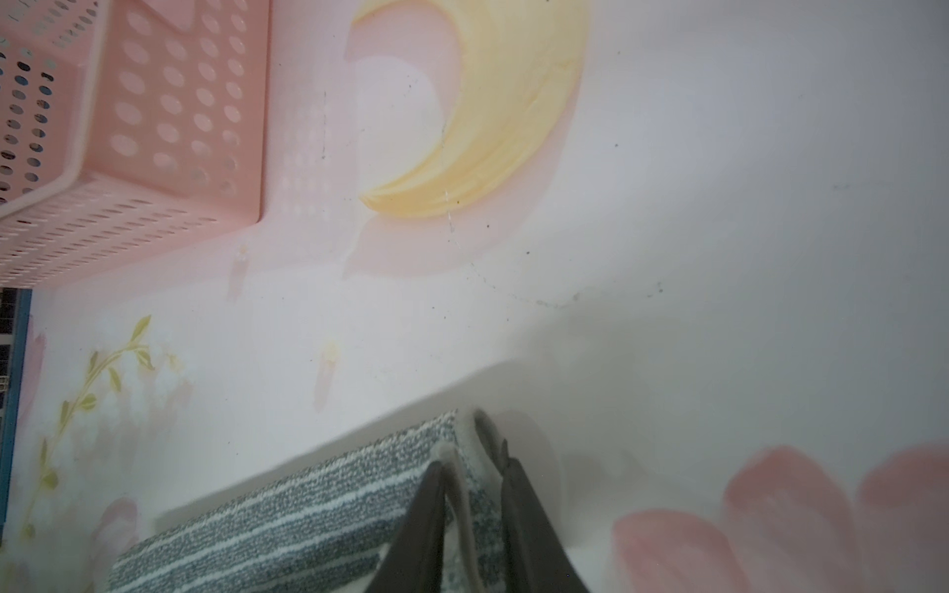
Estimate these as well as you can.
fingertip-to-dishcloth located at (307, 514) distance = 102 mm.
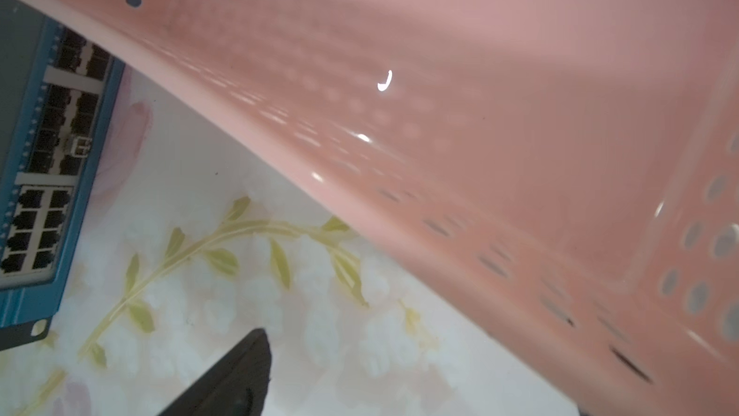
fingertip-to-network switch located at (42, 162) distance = 289 mm.
